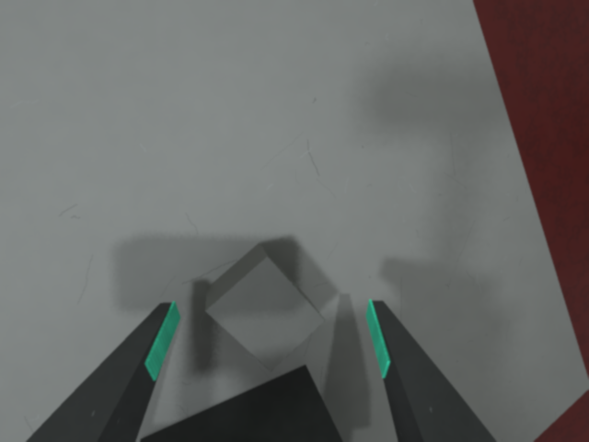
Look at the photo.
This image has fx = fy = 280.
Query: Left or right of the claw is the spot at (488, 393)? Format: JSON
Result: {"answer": "right"}
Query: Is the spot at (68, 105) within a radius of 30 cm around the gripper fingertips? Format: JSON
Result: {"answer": true}
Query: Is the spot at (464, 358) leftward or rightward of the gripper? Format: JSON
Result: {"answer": "right"}
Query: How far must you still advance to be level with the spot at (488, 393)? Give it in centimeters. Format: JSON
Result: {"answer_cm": 2.7}
